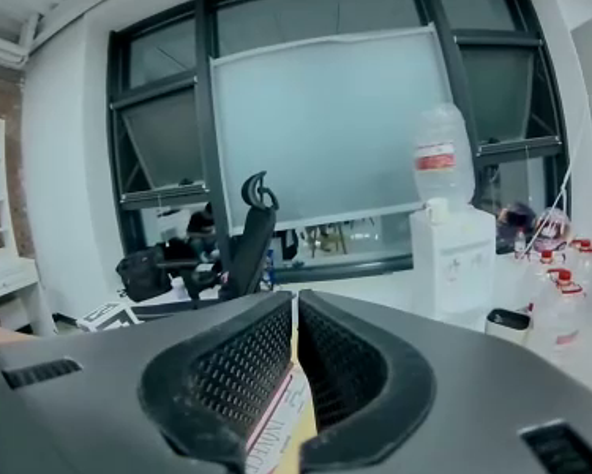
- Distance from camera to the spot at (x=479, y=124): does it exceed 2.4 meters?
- no
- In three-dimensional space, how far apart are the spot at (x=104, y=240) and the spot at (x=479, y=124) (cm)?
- 282.0 centimeters
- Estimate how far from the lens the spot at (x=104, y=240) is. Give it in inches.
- 60.3 inches
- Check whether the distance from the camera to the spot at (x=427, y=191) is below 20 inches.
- no
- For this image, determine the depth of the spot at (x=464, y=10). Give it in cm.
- 102.4 centimeters
